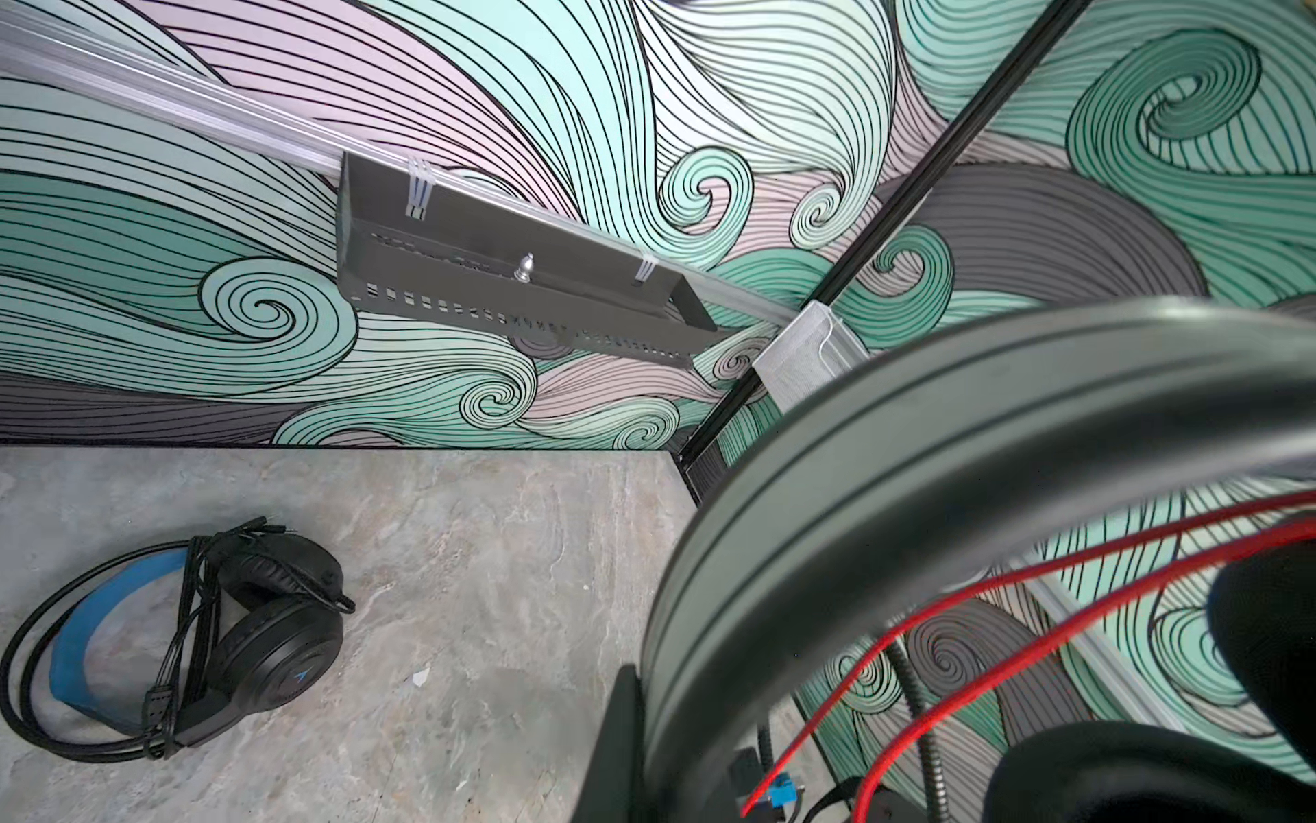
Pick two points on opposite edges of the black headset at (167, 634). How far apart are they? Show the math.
Actual span ~ 17.9 cm
Edges: (135, 551), (209, 739)
Span in the image = sqrt((209 - 135)**2 + (739 - 551)**2) = 202 px
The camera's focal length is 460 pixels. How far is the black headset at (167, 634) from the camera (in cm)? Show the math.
Distance from the camera = focal length * actual span / span in the image = 460 * 17.9 / 202 = 40.8 cm
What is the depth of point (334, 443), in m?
0.661
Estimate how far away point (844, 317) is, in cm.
82.9
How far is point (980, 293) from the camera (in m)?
0.670
